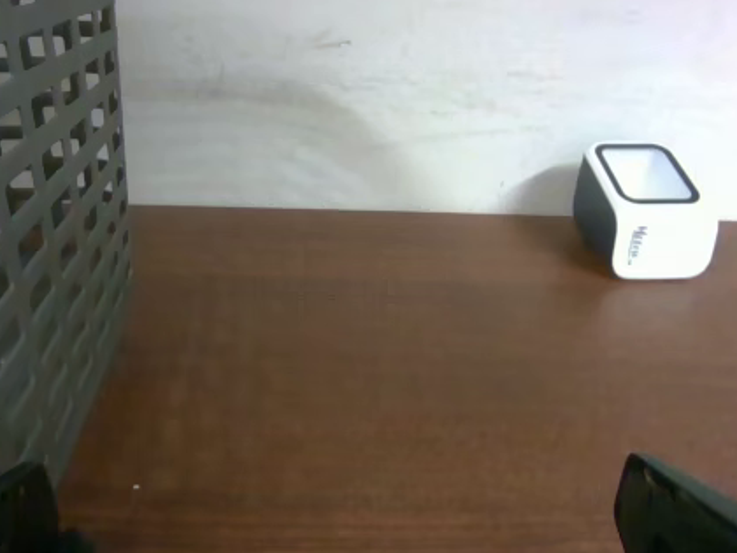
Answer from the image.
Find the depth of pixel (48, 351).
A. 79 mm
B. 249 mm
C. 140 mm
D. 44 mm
B

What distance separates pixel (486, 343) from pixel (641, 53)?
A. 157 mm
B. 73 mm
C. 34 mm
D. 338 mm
D

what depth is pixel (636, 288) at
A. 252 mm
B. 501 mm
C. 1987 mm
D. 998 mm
B

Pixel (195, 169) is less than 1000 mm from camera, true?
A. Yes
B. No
A

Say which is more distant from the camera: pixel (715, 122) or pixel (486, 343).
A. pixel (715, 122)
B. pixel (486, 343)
A

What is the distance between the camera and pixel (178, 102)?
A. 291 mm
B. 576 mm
B

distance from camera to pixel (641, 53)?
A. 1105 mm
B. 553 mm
B

